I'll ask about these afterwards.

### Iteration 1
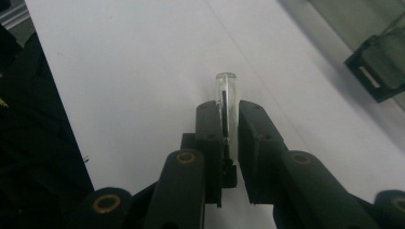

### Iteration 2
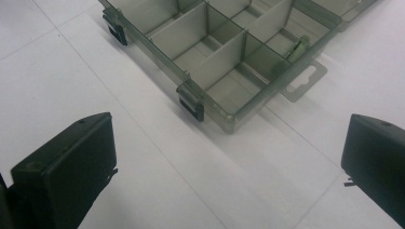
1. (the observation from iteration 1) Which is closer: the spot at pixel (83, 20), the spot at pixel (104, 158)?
spot at pixel (104, 158)
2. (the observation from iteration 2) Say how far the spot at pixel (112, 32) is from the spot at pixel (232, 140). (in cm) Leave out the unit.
16.8
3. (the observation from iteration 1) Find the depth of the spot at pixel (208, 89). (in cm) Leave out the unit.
13.3
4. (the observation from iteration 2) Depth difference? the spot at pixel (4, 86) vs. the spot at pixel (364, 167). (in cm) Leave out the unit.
15.0
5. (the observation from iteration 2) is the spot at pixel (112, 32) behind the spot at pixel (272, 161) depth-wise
yes
